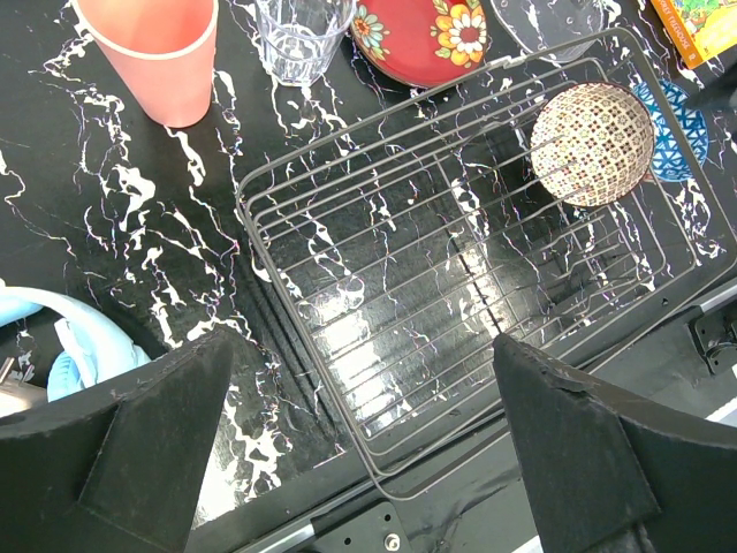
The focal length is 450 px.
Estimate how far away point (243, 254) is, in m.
0.41
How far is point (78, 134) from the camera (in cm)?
38.2
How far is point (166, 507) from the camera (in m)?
0.10
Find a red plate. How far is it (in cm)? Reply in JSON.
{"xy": [426, 43], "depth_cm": 47.9}
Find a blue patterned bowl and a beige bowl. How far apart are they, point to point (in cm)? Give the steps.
Blue patterned bowl: at (671, 167), depth ≈ 49.8 cm
Beige bowl: at (600, 156), depth ≈ 42.0 cm
Difference across the image ≈ 12.2 cm
Depth difference = 49.8 - 42.0 = 7.8 cm
Total distance = √(difference across the image² + depth difference²) = √(12.2² + 7.8²) = 14.5 cm
